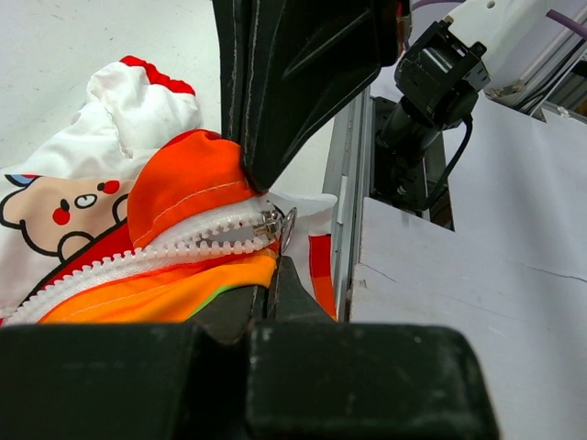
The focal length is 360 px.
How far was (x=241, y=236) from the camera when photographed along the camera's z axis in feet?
0.405

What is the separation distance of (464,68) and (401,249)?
18.6cm

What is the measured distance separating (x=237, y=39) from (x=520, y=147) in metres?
0.637

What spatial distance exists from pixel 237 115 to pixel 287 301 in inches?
2.37

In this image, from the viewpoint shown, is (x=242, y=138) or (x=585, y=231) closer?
(x=242, y=138)

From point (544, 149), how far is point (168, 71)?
620mm

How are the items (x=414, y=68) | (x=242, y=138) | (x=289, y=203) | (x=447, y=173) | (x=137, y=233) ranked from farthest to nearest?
1. (x=447, y=173)
2. (x=414, y=68)
3. (x=289, y=203)
4. (x=137, y=233)
5. (x=242, y=138)

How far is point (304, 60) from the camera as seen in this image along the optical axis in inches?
4.73

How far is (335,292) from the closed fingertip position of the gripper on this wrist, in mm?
195

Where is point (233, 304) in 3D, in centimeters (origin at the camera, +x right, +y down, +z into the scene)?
(-1.4, 2.1, 9.2)

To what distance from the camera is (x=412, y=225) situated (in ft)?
1.325

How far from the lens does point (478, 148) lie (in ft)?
1.816

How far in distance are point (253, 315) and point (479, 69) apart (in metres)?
0.366

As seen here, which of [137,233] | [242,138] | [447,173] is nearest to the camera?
[242,138]

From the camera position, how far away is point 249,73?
11.0 cm

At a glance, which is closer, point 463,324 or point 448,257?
point 463,324

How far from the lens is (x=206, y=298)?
4.25 inches

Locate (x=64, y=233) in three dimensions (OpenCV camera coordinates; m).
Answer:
(-0.150, 0.007, 0.241)

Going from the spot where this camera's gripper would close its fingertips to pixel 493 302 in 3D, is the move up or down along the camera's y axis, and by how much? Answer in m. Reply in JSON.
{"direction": "down", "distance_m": 0.067}

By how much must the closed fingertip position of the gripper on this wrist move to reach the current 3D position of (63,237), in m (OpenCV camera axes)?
(-0.145, -0.007, 0.091)

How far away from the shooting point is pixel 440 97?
361mm

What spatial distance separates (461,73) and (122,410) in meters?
0.394

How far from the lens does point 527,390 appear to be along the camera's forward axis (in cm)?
32.9

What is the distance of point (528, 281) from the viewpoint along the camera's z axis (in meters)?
0.416

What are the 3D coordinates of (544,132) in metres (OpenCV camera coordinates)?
(0.473, -0.167, 0.654)

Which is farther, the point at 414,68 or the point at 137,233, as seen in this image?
the point at 414,68

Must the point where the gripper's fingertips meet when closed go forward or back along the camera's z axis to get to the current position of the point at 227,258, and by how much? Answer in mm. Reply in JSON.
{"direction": "back", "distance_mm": 28}
